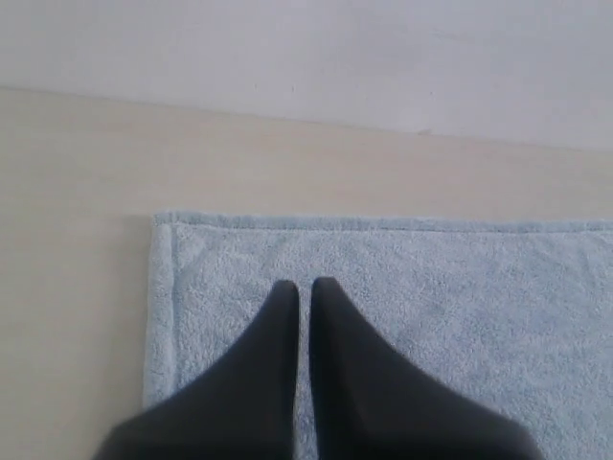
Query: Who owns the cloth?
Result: I can't tell from the photo who owns the cloth.
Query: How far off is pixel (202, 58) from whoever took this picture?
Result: about 24.4 inches
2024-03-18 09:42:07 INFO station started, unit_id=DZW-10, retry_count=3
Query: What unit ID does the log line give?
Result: DZW-10
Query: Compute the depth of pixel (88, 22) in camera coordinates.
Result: about 22.6 inches
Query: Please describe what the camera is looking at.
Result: A pale blue cloth lies flat on a light tan surface, with a plain whitish area behind it. Two dark gripper fingers reach in from the bottom of the view, over the cloth.
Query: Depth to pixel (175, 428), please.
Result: about 2.2 inches
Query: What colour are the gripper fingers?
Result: The gripper fingers are black.
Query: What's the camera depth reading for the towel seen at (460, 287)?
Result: about 16.9 inches
